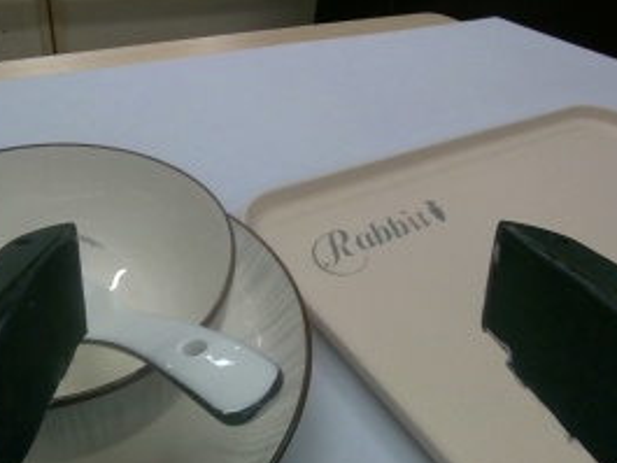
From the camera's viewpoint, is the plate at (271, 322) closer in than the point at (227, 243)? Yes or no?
no

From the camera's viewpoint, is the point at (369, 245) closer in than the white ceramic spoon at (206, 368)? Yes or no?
no

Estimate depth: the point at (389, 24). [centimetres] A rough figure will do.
Around 71 centimetres.

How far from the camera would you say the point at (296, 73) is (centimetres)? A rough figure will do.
Looks like 46 centimetres.

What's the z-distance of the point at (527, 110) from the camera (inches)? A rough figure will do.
The point at (527, 110) sits about 19 inches away.

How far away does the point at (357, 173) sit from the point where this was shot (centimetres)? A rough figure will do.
It's about 33 centimetres away.

